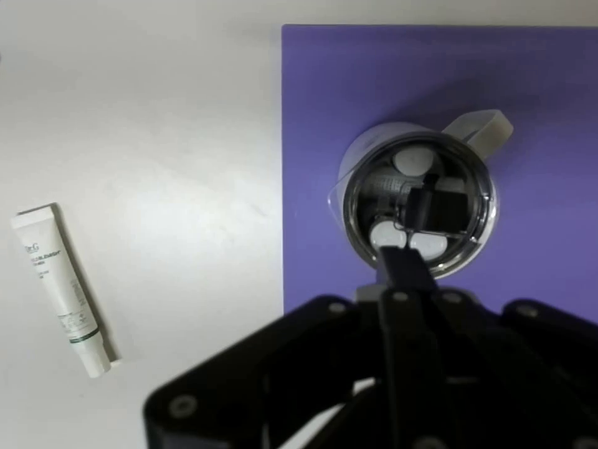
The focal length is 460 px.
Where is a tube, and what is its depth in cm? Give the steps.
Position in the image: (61, 283)
Edge pixels: (29, 210), (94, 377)
Apparent size = √((94 − 29)² + (377 − 210)²) = 179 px
Real size ≈ 14.3 cm
Distance = focal length × real size / apparent size = 460 × 14.3 / 179 = 36.7 cm
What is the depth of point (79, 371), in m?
0.398
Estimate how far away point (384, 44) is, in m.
0.319
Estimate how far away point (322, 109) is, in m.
0.331
